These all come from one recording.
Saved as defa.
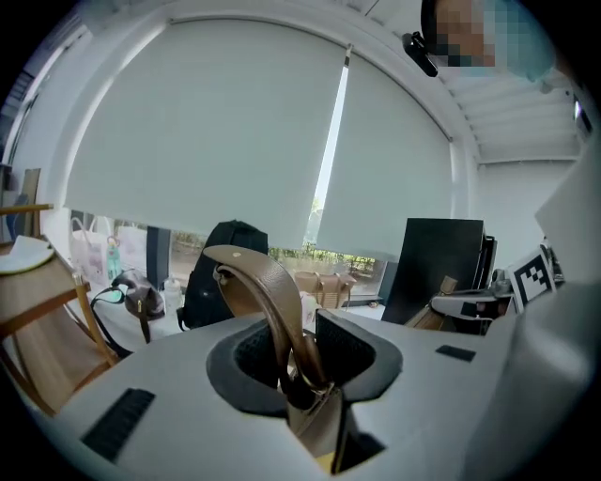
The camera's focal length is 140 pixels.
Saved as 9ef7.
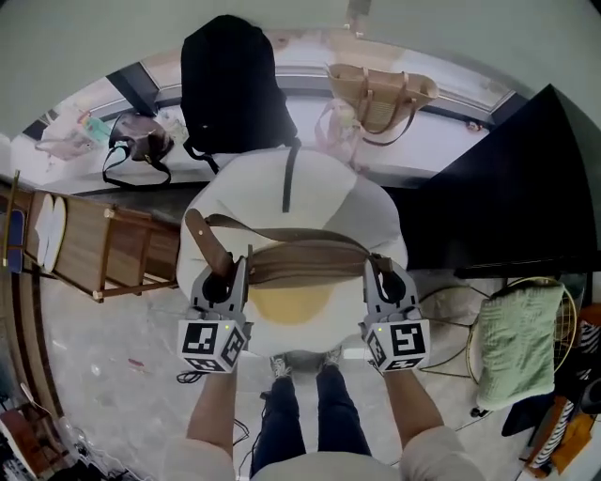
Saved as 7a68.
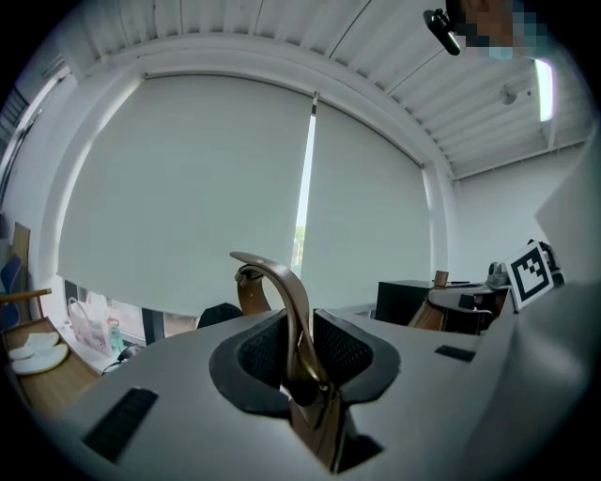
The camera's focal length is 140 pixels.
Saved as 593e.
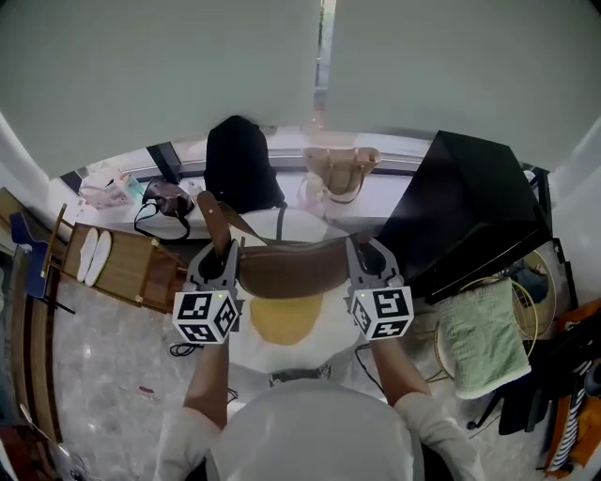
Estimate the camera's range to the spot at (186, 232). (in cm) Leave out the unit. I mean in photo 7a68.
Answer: 59.0
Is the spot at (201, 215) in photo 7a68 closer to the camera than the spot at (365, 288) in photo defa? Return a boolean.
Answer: True
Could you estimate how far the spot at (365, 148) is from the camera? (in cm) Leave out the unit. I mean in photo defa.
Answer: 74.1
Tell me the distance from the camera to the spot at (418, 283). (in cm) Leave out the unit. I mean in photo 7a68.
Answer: 57.0
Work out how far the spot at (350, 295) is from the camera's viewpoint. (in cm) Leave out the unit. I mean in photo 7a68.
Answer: 86.8
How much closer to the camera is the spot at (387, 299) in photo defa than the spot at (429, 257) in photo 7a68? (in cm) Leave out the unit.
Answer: 32.4
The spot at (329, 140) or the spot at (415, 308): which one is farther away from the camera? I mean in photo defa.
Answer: spot at (329, 140)
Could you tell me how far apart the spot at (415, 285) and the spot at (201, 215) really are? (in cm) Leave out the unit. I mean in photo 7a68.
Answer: 107.3
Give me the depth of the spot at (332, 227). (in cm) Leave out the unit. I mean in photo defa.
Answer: 73.4
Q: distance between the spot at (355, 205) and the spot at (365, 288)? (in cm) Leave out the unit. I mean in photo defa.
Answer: 73.4
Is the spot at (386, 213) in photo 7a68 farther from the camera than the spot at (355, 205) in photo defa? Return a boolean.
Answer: True
